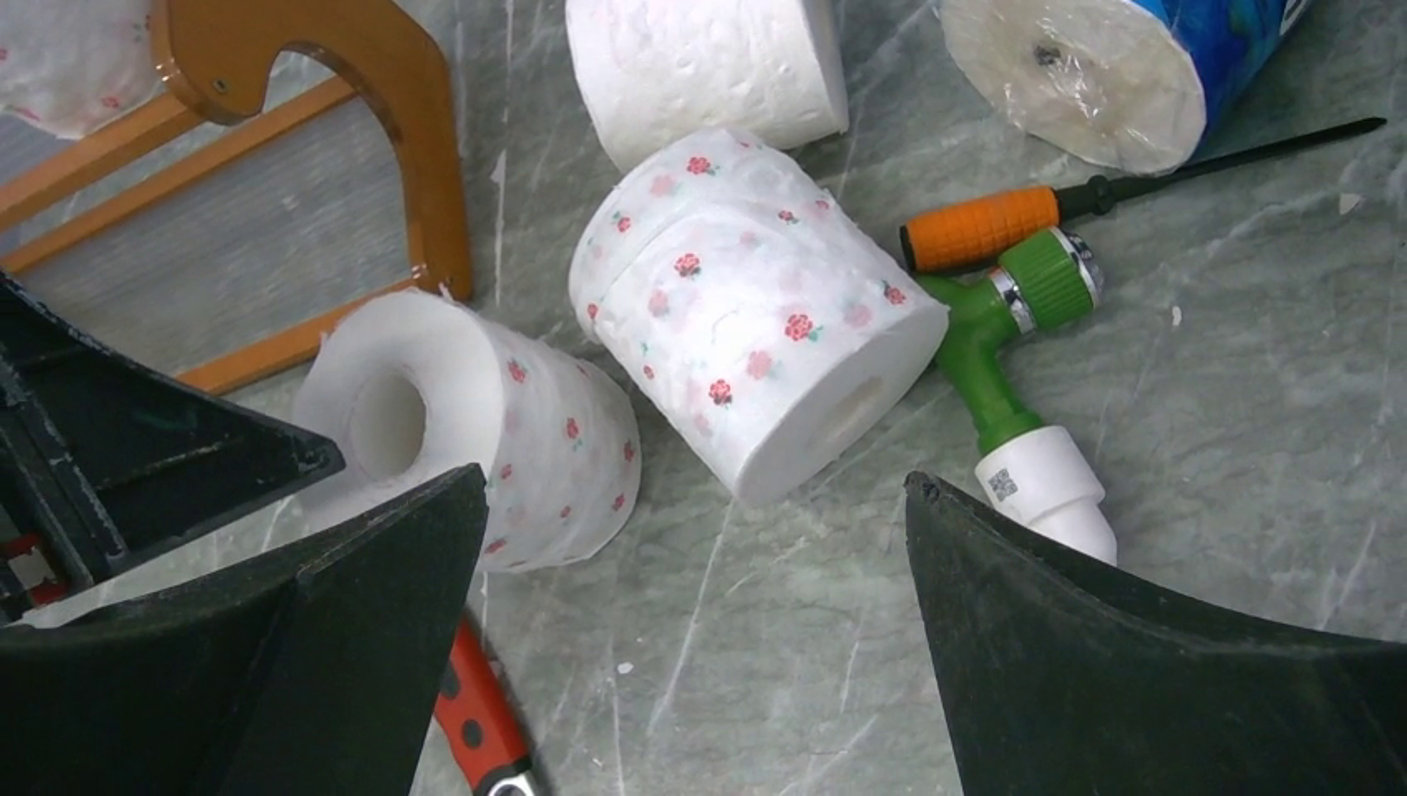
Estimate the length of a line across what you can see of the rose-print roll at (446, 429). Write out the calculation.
Real size ≈ 15.3 cm
Endpoints: (297, 394), (638, 474)
Apparent size = √((638 − 297)² + (474 − 394)²) = 350 px
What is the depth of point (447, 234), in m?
0.421
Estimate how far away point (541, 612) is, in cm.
37.2
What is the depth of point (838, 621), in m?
0.319
